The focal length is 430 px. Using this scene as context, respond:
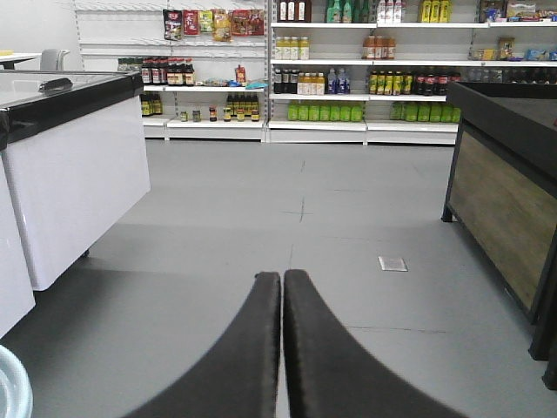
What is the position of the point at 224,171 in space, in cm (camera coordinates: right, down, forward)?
(-38.1, -18.1, 326.4)

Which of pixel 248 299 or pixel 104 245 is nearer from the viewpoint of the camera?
pixel 248 299

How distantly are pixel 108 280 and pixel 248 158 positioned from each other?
1.875m

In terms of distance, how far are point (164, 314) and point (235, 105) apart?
110.42 inches

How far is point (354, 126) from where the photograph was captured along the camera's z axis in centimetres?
397.2

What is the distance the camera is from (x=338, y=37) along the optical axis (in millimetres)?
4023

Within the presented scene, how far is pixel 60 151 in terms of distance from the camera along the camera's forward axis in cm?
127.0

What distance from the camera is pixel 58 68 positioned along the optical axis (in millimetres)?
2681

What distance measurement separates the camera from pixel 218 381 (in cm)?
6.8

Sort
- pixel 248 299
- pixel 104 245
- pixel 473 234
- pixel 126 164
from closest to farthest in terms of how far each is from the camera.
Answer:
pixel 248 299
pixel 126 164
pixel 473 234
pixel 104 245

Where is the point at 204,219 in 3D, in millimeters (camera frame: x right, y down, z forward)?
(-403, 141, 2444)

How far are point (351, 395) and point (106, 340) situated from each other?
164.5cm

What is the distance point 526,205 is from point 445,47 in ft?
9.560

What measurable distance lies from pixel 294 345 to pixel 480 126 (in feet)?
6.240

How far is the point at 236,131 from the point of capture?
4027 millimetres

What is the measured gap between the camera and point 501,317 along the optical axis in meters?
1.644

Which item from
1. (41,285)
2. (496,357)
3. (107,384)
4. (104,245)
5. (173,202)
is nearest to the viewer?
(41,285)

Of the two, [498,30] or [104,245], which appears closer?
[104,245]

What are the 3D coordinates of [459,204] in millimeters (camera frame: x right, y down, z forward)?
(933, 46, 2191)

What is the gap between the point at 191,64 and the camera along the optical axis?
158.93 inches

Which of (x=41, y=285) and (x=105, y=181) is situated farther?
(x=105, y=181)

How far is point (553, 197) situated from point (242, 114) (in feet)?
10.102

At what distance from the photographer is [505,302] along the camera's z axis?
173.1 cm
